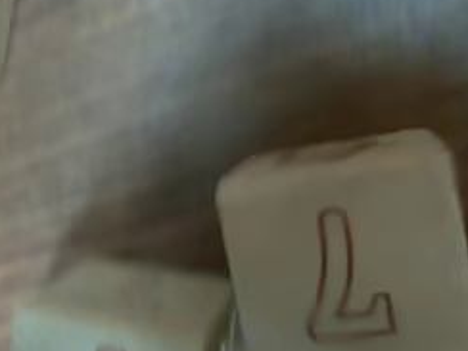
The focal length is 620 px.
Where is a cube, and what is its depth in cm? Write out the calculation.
Position in the image: (340, 217)
Opposite edges: (235, 284), (466, 245)
Size in the image = √((466 - 235)² + (284 - 245)²) = 234 px
True size ≈ 2.9 cm
Distance = focal length × true size / size in the image = 620 × 2.9 / 234 = 7.7 cm
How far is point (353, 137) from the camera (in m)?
0.11
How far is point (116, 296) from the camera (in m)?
0.10
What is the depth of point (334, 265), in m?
0.08
